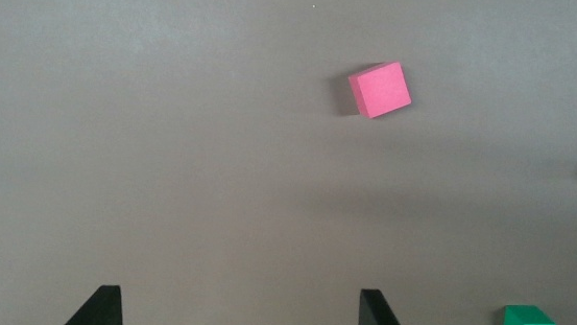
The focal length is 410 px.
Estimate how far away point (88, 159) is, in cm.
62.9
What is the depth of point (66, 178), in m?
0.636
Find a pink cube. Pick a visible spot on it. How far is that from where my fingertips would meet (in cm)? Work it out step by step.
Where the fingertips would meet: pixel (240, 312), depth ≈ 16.4 cm
Pink cube: pixel (380, 89), depth ≈ 53.7 cm
Ahead = object depth − fingertip depth = 53.7 − 16.4 = 37.3 cm
Right of the fingertips ≈ 16.2 cm
Down from the fingertips ≈ -15.5 cm
Straight-line distance = √(ahead² + right² + down²) = √(37.3² + 16.2² + (-15.5)²) = 43.5 cm
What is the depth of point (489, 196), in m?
0.629
